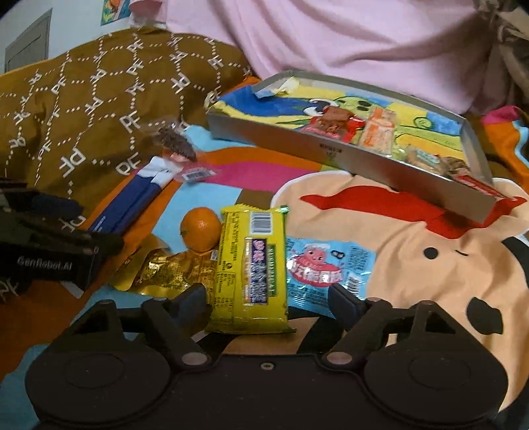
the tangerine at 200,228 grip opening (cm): 4
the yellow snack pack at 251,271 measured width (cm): 5
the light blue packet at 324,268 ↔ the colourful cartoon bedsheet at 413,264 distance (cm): 7
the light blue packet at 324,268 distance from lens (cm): 18
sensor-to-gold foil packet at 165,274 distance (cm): 18
